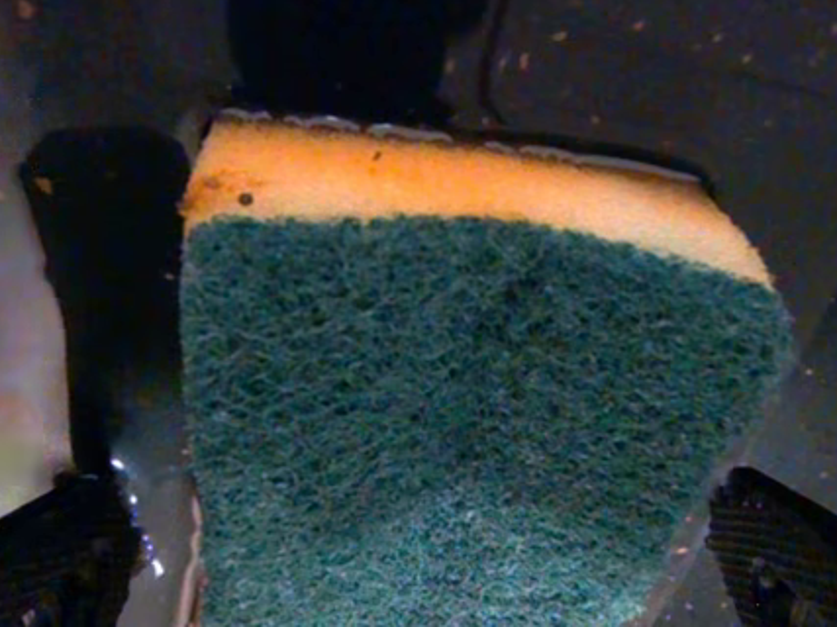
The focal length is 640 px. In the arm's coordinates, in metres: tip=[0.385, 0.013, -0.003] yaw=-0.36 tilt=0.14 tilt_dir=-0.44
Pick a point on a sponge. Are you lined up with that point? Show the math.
Sponge: pixel (487, 322)
Where the gripper would land: (417, 500)
Gap right in the image ≈ 0.005 m
Gap up in the image ≈ 0.040 m
Image right, in the arm's axes = (cos(yaw), sin(yaw)) = (cos(-0.36), sin(-0.36)) = (0.936, -0.352)
Image up, in the arm's axes = (-sin(yaw), cos(yaw)) = (0.352, 0.936)
Move = gap right * image right + gap up * image up = 0.005 * (0.936, -0.352) + 0.040 * (0.352, 0.936) = (0.019, 0.036) m
Goal = tip + move = (0.385, 0.013) + (0.019, 0.036) = (0.404, 0.049) m
Length of the move = sqrt(0.019^2 + 0.036^2) = 0.041 m
Lined up (within 0.02 m)? 0.041 >= 0.02, so no
